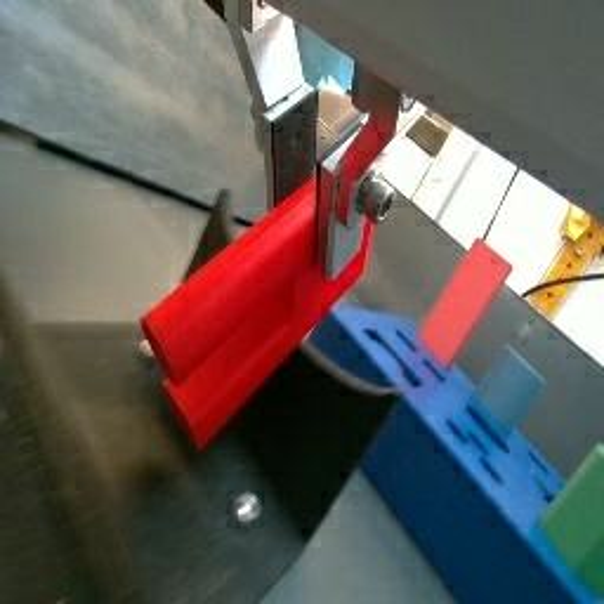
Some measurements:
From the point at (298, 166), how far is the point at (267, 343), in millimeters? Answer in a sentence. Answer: The distance from the point at (298, 166) to the point at (267, 343) is 55 mm.
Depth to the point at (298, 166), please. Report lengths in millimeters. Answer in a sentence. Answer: The point at (298, 166) appears at a camera distance of 148 mm.
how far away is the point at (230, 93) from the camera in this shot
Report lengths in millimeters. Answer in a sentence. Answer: The range from the camera to the point at (230, 93) is 485 mm.
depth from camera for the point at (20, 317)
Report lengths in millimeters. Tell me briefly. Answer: The point at (20, 317) is at a depth of 158 mm.
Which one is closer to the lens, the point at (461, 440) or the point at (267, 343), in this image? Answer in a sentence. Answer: In the comparison between the point at (461, 440) and the point at (267, 343), the closer to the camera is the point at (267, 343).
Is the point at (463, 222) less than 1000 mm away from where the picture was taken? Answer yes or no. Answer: Yes.
